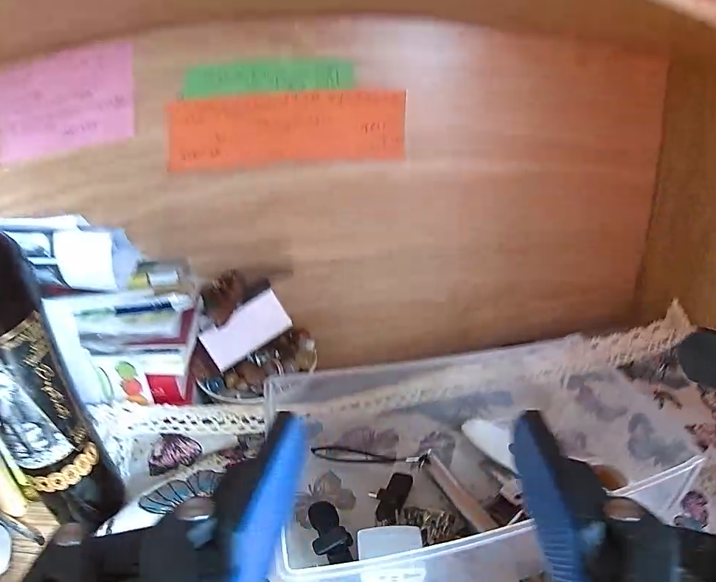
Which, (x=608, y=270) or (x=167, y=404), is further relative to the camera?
(x=608, y=270)

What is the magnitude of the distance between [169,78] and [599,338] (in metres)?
0.49

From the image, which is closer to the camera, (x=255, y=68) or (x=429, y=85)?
(x=255, y=68)

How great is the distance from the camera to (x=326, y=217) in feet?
1.32

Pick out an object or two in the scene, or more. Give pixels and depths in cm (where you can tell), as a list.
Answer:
- dark wine bottle (11,360)
- clear plastic box (484,549)
- white gadget (390,557): 17.7 cm

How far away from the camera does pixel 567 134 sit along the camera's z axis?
407 mm

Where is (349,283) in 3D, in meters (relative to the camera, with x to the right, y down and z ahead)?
(-0.009, -0.007, 0.433)

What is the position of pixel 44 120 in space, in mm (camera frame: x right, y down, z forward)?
(-281, -150, 307)

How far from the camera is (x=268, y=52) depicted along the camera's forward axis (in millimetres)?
331

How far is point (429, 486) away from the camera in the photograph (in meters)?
0.30

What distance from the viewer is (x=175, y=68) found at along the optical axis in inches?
12.59

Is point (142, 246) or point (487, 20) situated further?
point (142, 246)

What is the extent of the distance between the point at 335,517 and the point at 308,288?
22.2 cm

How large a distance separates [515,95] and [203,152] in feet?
0.95

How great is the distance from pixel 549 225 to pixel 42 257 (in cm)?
46.2

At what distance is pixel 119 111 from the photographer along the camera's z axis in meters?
0.32

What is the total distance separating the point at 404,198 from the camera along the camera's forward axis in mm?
409

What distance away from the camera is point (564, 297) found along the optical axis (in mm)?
489
